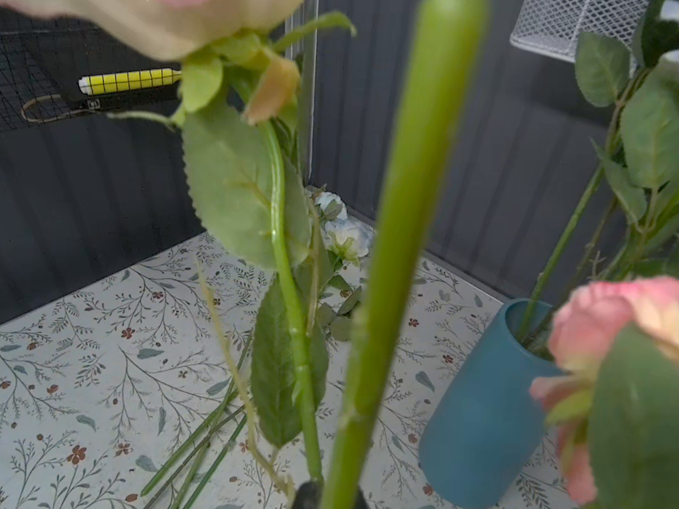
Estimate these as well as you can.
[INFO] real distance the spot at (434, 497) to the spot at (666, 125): 14.6 inches
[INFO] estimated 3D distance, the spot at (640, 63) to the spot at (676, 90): 1.8 inches
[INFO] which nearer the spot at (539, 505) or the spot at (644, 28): The spot at (644, 28)
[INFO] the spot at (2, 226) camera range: 21.3 inches
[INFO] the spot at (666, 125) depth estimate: 8.6 inches
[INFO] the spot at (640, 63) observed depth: 9.7 inches
